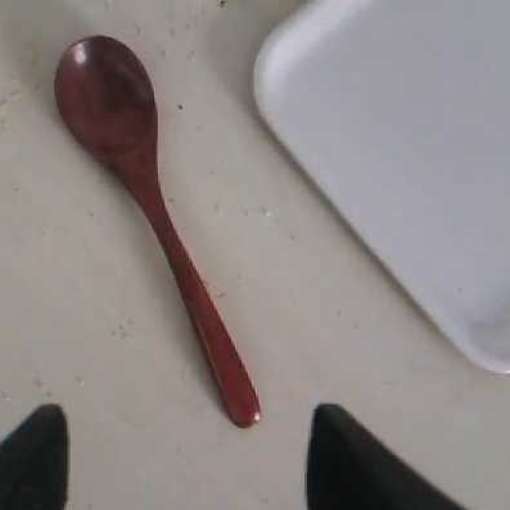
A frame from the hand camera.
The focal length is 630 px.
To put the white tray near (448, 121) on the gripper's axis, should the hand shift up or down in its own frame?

The gripper should go up.

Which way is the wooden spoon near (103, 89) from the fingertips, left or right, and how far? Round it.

About 4 centimetres to the left, I think.

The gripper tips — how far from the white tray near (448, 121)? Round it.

The white tray near (448, 121) is 26 centimetres away.

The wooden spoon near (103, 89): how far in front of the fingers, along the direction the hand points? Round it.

The wooden spoon near (103, 89) is 18 centimetres ahead.

